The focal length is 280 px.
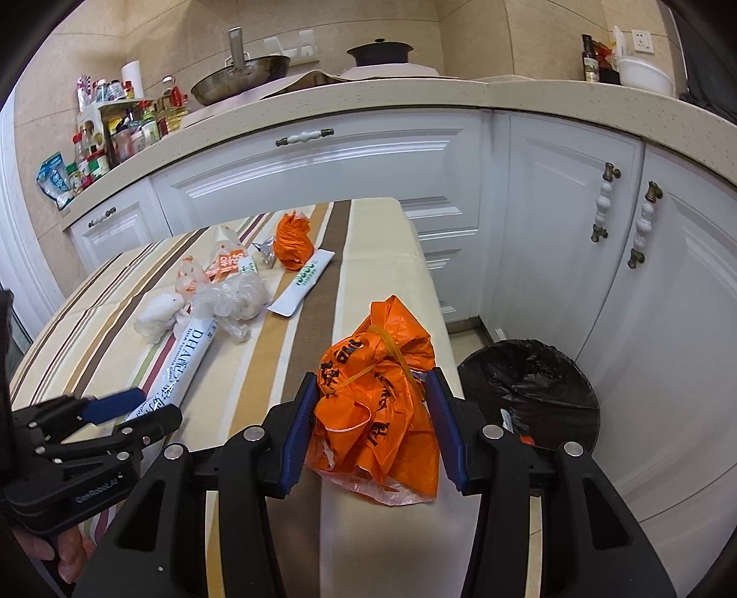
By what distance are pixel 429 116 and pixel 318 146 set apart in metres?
0.245

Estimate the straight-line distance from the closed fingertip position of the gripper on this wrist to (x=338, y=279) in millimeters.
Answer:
149

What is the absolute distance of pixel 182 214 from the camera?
0.543 m

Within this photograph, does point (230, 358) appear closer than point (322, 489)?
No

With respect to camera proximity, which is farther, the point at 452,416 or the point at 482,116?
the point at 482,116

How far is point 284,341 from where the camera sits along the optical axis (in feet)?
0.669

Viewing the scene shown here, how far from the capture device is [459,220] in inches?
26.04

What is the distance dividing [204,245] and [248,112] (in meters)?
0.285

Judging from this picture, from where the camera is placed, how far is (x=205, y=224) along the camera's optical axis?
1.870 feet

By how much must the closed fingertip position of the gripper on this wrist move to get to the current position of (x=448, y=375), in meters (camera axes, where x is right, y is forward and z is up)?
(0.047, 0.041, -0.005)

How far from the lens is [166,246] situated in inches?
17.53

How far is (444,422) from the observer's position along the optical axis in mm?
86

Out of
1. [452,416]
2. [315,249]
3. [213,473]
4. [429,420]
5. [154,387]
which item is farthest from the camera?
[315,249]

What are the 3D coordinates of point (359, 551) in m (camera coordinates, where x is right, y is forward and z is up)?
(-0.005, 0.092, -0.109)

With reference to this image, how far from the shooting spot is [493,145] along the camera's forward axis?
0.535 m

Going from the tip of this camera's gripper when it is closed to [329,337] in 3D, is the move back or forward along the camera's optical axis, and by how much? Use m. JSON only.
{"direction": "forward", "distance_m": 0.073}

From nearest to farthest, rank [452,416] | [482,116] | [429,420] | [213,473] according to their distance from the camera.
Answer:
[213,473]
[452,416]
[429,420]
[482,116]

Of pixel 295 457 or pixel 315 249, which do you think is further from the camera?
pixel 315 249

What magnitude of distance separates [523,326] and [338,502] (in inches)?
24.58

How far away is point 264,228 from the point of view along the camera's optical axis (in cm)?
40.1

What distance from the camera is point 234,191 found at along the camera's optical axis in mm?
535

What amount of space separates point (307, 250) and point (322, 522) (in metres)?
0.233

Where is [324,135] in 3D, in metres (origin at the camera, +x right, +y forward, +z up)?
(-0.094, 0.473, 0.339)

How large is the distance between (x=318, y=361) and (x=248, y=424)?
64mm

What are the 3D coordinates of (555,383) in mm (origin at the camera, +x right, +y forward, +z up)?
(337, 427, -138)

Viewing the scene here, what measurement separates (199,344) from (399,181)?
541 mm

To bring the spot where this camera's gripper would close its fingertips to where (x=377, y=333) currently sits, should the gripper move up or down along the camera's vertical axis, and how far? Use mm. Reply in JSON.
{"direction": "up", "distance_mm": 27}
